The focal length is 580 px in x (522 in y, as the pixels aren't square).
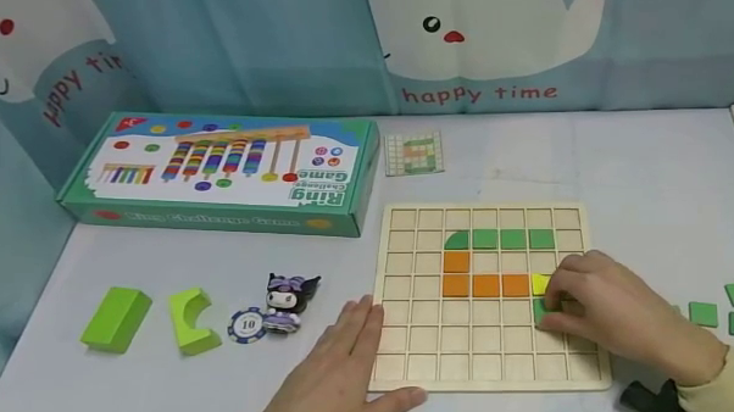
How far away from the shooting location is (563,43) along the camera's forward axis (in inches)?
23.11

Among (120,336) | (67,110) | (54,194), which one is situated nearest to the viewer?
(120,336)

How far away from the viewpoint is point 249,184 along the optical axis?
646 mm

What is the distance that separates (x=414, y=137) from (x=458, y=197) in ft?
0.390

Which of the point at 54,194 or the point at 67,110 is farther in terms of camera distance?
the point at 67,110

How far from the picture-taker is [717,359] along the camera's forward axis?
0.397 m

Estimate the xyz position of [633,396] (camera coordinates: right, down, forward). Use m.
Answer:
(0.223, 0.179, 0.459)

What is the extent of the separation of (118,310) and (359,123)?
1.042ft

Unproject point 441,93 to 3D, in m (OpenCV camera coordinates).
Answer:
(0.089, -0.149, 0.685)

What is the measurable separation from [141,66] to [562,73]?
505mm

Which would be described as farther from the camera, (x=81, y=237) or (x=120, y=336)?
(x=81, y=237)

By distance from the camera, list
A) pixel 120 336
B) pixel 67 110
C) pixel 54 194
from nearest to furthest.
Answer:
pixel 120 336 → pixel 54 194 → pixel 67 110

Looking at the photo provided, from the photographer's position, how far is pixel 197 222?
659 millimetres

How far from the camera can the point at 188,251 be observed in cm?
66.3

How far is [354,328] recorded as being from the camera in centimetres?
54.5

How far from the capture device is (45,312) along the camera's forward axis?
648 mm

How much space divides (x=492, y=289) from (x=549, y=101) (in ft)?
0.915

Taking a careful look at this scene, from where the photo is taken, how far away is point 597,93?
25.94 inches

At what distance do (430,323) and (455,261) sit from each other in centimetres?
7.8

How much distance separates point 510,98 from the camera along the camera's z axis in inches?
26.95

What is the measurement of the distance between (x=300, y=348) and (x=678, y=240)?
40.1 cm

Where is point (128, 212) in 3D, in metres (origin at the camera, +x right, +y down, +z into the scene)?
(-0.248, 0.007, 0.673)

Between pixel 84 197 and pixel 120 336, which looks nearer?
pixel 120 336
